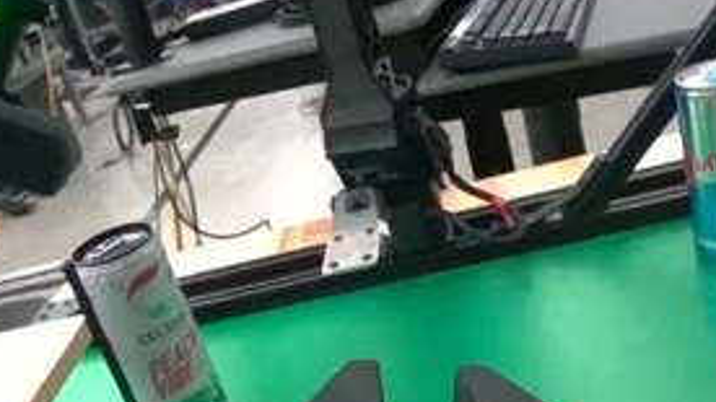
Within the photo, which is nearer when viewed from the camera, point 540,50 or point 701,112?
point 701,112

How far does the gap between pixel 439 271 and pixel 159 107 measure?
0.605 meters

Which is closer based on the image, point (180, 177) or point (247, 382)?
point (247, 382)

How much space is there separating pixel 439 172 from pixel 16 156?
467 millimetres

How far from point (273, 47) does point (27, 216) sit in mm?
3259

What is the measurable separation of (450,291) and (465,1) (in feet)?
2.226

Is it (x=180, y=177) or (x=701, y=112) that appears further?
(x=180, y=177)

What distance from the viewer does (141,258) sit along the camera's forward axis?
51.7 centimetres

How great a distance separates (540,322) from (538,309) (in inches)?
0.68

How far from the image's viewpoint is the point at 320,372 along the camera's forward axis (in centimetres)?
61.8

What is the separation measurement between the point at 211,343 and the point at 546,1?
2.237 feet

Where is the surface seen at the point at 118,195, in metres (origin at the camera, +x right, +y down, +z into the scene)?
(-1.116, -0.021, 3.889)

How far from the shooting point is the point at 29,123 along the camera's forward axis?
0.980 feet

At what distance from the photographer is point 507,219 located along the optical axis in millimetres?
718

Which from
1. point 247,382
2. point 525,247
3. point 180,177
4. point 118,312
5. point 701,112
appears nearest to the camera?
point 118,312

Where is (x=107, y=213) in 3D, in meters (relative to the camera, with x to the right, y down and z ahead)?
(-1.105, 0.060, 3.687)

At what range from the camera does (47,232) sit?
3.705 meters

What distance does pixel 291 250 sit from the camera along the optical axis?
80.1 cm

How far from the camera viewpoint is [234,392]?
627 mm

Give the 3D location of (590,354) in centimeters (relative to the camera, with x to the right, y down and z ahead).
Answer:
(15.1, 10.1, 54.7)

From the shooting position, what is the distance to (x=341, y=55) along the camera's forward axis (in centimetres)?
64.8

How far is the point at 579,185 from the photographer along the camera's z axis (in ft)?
2.278

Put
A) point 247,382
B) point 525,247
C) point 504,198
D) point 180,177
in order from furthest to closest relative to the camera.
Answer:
point 180,177
point 504,198
point 525,247
point 247,382
